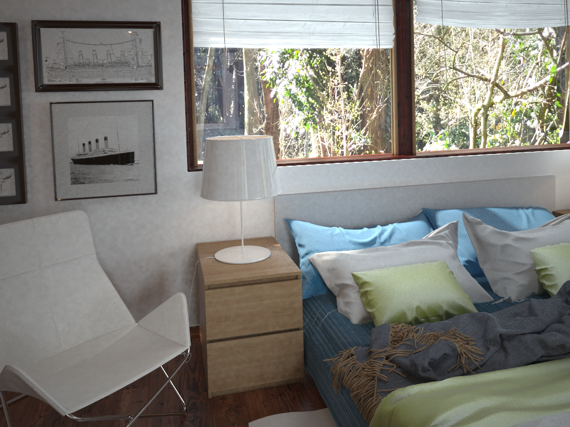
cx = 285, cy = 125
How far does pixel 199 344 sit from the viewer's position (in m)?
2.57

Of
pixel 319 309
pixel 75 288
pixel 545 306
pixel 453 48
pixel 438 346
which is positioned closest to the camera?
pixel 438 346

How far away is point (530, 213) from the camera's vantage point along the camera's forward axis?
2.93m

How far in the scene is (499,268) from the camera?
2429 mm

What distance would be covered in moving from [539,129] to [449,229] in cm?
127

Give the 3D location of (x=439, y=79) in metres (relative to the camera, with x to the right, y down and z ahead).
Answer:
(1.00, -0.30, 3.14)

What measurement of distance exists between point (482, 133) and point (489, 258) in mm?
1015

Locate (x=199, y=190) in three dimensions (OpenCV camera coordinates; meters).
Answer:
(-0.47, 0.36, 2.67)

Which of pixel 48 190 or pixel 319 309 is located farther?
pixel 48 190

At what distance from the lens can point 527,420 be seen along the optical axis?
130 cm

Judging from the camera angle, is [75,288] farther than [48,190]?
No

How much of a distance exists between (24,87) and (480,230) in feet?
8.04

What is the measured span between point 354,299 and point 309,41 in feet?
4.86

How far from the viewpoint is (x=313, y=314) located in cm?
230

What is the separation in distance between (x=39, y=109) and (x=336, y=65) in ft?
5.47

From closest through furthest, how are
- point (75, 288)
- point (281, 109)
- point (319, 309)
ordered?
point (75, 288)
point (319, 309)
point (281, 109)

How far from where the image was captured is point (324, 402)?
204cm

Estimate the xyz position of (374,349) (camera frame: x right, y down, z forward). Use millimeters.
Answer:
(329, 827, 1791)

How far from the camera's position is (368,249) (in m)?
2.42

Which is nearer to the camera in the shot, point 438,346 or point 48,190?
point 438,346

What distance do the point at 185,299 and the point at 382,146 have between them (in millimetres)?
1585

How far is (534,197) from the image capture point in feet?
10.3

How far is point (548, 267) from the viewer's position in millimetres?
2311
